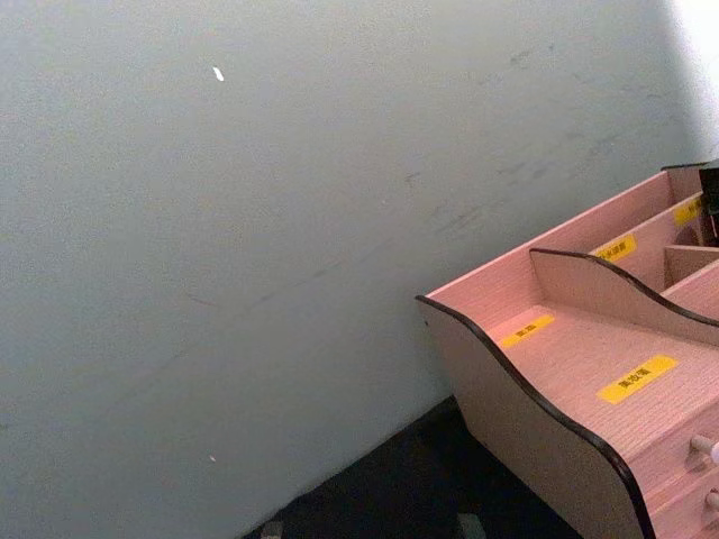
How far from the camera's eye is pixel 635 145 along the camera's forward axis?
48.0cm

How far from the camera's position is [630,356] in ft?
1.017

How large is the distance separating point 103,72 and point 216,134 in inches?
3.26

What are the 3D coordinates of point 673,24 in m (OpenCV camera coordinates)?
(0.327, -0.251, 0.460)

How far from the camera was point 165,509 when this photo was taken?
396mm

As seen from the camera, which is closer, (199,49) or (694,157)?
(199,49)

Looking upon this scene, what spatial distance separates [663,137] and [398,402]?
1.363 feet

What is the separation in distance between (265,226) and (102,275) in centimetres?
12.8

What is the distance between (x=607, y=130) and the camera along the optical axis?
1.518ft

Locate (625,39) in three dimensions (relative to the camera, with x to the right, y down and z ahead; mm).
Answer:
(267, -226, 444)

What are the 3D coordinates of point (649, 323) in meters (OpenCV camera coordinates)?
(0.211, 0.045, 0.320)

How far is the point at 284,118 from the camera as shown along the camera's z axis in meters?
0.352

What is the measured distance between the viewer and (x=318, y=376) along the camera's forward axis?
1.365 feet

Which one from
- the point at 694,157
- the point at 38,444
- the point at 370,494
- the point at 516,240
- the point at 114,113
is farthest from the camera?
the point at 694,157

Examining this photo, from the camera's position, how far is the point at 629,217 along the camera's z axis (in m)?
0.413

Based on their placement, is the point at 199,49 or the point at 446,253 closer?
the point at 199,49

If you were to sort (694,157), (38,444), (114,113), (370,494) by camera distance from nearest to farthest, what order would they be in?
(114,113) → (38,444) → (370,494) → (694,157)

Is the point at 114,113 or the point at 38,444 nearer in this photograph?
the point at 114,113

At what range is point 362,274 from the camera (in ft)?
1.333

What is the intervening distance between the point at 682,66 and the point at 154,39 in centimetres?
52.7

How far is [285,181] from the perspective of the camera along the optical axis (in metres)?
0.364

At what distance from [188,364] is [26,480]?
15.1 centimetres

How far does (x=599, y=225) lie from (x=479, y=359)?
0.200m
